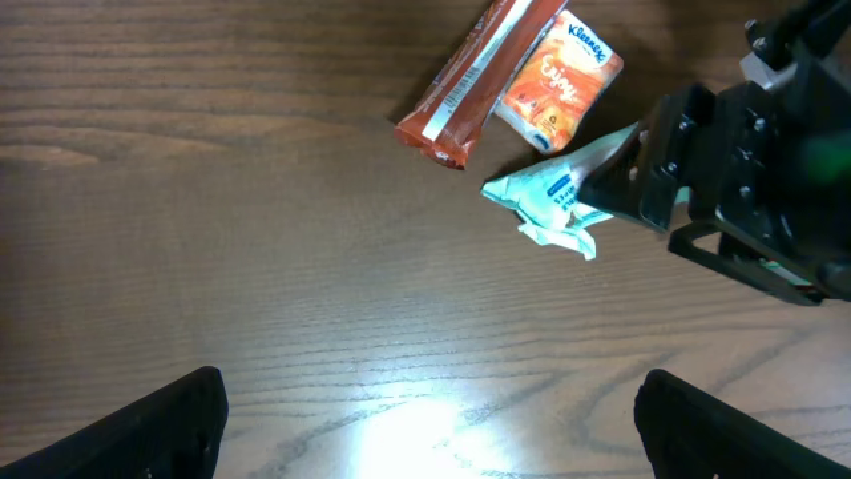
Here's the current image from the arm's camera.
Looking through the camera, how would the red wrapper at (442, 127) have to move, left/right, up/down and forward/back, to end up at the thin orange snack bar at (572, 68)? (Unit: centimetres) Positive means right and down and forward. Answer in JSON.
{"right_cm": 8.0, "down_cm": -3.7, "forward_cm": 0.3}
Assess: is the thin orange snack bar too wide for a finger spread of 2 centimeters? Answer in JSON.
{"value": true}
